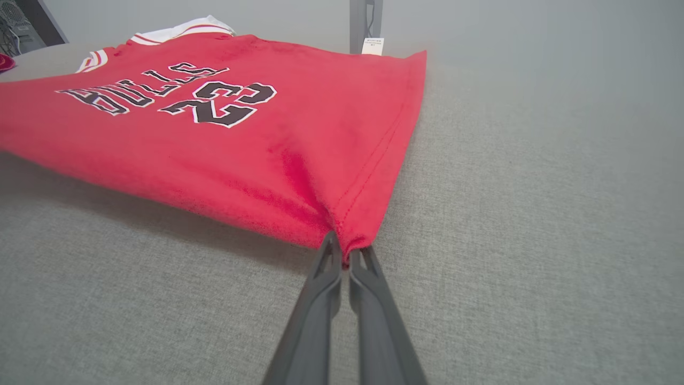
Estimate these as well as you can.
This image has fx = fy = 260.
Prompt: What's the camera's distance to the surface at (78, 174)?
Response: 17 cm.

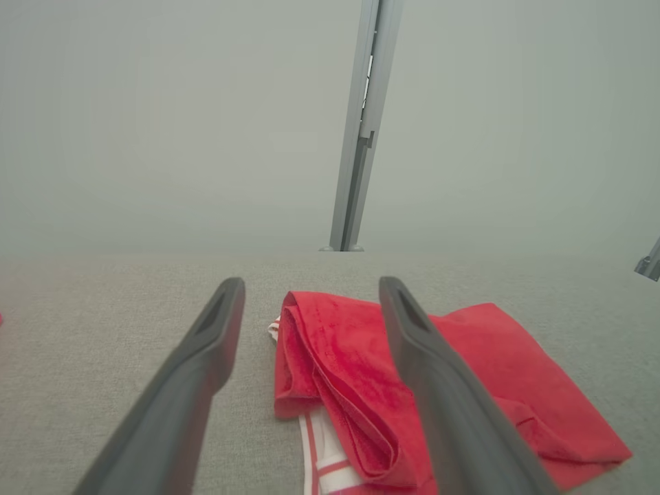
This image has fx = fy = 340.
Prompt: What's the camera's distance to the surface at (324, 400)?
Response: 19 cm.

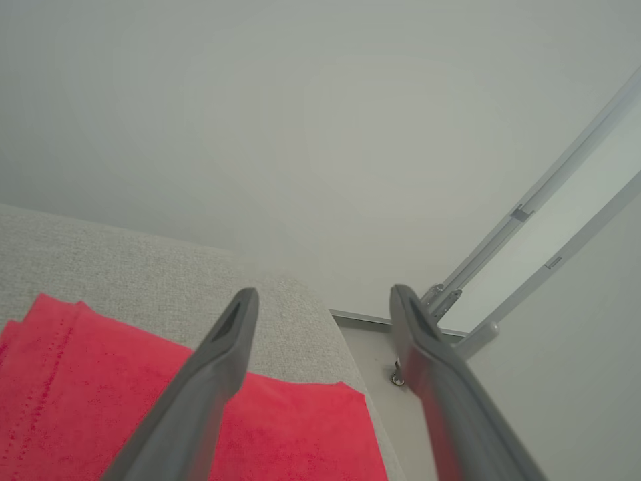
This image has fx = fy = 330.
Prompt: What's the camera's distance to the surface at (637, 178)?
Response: 61 cm.

